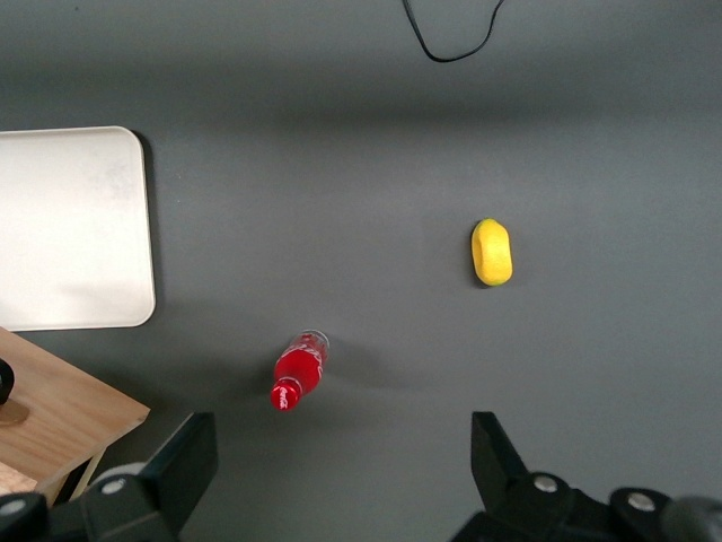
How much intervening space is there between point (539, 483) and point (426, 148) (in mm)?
530

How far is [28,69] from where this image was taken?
1.887ft

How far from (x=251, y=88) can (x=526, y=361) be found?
52.6 centimetres

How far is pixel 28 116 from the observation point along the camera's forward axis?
0.58 metres

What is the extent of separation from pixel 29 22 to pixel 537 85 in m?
0.68

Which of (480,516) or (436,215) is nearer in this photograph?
(480,516)

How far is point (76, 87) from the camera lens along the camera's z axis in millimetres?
576

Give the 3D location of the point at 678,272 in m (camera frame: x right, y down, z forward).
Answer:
(0.427, 0.002, 0.589)

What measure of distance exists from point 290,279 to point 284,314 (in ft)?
0.16

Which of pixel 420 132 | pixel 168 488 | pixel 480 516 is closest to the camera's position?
pixel 480 516

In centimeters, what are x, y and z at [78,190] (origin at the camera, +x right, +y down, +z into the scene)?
(-39.3, -11.1, 58.8)

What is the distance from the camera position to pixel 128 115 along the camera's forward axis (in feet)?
1.90

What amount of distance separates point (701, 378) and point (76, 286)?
88.1cm

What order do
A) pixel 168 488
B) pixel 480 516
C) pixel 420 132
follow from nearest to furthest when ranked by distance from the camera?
pixel 480 516 → pixel 168 488 → pixel 420 132

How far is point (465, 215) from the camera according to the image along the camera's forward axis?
1.922 ft

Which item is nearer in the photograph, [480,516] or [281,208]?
[480,516]

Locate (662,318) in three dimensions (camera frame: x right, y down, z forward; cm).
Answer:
(40.9, 6.6, 59.5)

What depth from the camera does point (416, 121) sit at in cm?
57.6

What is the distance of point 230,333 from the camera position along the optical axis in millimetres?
603

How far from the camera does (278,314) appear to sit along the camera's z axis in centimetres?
60.0

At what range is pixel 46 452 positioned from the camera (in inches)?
12.71

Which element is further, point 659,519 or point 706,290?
point 706,290

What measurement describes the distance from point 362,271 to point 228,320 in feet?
0.65
